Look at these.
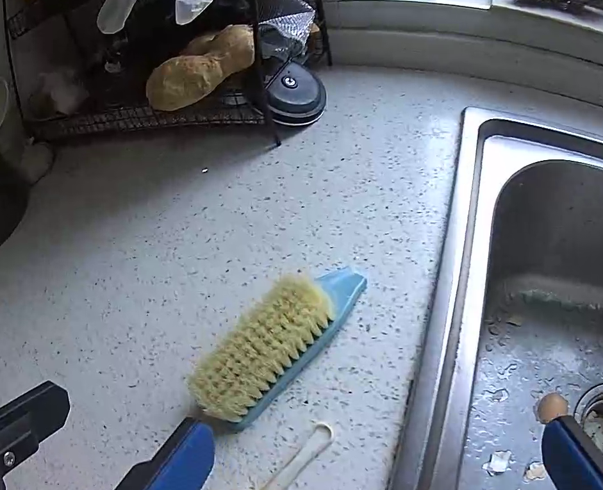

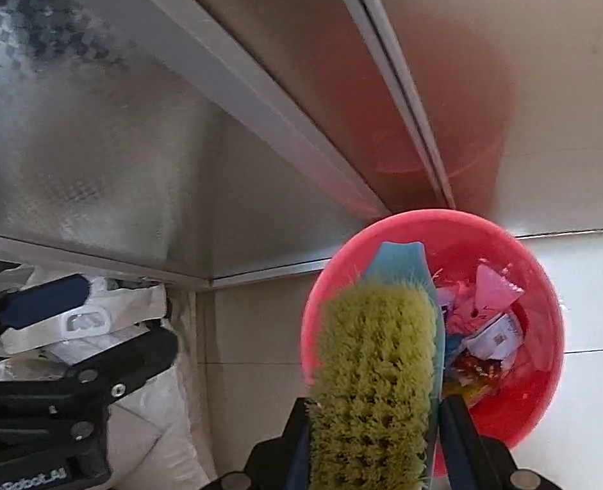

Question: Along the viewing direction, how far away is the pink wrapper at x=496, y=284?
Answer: 30.7 centimetres

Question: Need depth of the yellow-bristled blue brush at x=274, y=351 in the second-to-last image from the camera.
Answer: 19.5 centimetres

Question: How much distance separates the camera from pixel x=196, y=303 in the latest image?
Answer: 63.0 centimetres

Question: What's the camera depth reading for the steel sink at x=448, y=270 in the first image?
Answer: 22.2 centimetres

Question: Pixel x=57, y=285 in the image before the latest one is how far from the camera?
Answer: 30.8 centimetres

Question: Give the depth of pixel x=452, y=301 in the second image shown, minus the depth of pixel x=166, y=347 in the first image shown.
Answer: 14.0 centimetres

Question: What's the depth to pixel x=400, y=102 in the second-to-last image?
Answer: 34.0 centimetres

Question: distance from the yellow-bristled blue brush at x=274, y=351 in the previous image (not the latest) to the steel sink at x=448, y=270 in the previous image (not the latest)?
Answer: 11.2 centimetres

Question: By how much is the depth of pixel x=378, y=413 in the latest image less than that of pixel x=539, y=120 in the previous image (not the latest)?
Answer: 19.5 centimetres

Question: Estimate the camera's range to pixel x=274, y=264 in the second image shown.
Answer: 50.8 centimetres

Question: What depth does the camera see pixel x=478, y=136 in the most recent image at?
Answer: 20.9 centimetres

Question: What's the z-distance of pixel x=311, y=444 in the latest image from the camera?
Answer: 9.5 centimetres

